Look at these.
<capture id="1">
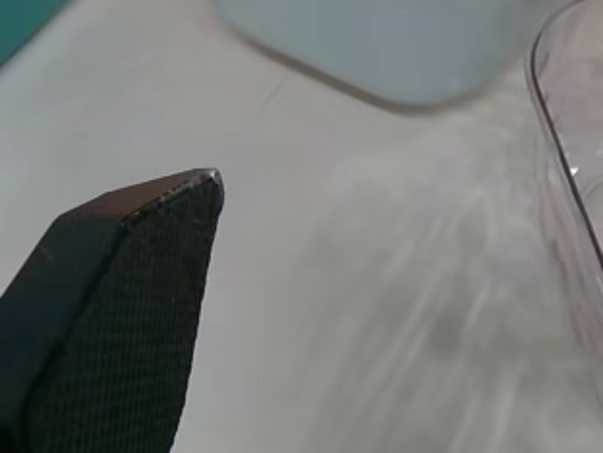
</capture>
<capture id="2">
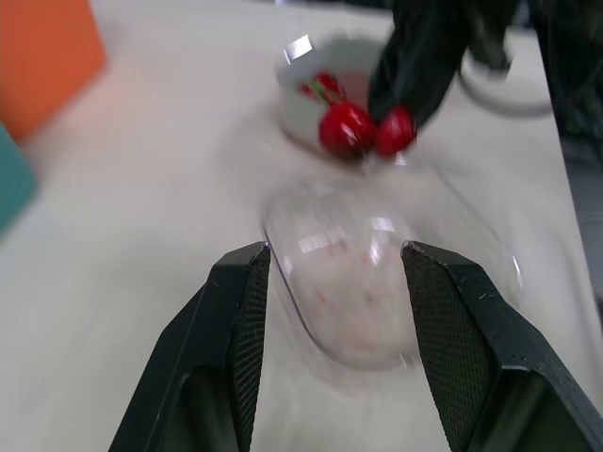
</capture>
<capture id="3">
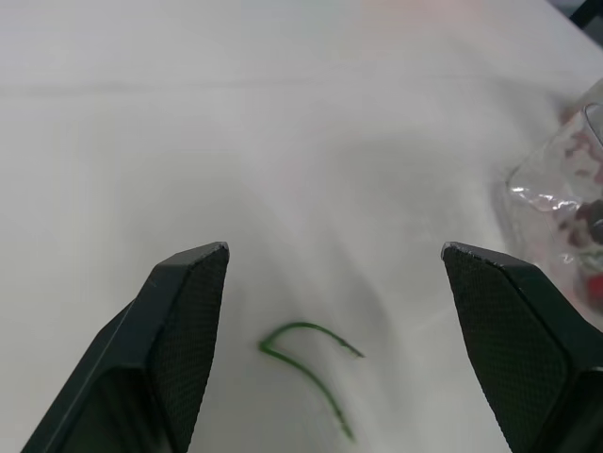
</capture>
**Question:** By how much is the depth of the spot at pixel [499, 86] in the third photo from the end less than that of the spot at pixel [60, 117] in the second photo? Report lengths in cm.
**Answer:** 13.3

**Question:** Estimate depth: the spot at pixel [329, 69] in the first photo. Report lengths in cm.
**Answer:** 32.2

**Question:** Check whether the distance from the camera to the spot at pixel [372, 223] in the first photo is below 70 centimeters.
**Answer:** Yes

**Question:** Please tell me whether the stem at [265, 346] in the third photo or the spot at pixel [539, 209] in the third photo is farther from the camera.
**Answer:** spot at pixel [539, 209] in the third photo

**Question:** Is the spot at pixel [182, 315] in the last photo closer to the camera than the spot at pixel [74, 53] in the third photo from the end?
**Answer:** Yes

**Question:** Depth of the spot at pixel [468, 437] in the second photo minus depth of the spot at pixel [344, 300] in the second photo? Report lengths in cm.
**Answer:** -23.7

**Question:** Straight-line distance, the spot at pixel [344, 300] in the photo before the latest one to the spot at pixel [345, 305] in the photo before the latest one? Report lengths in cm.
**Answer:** 0.4

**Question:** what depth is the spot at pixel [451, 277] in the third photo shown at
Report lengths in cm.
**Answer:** 10.0

